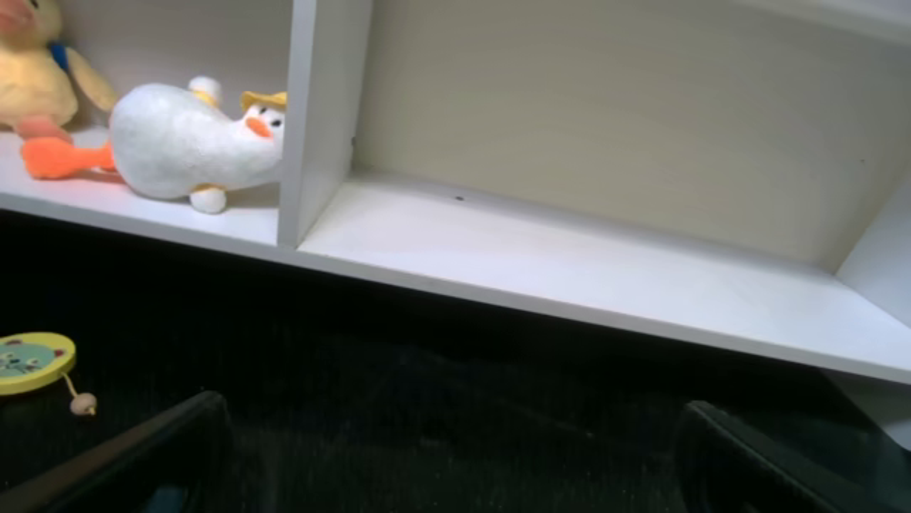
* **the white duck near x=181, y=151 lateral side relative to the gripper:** left
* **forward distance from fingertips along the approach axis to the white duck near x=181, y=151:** 21 centimeters
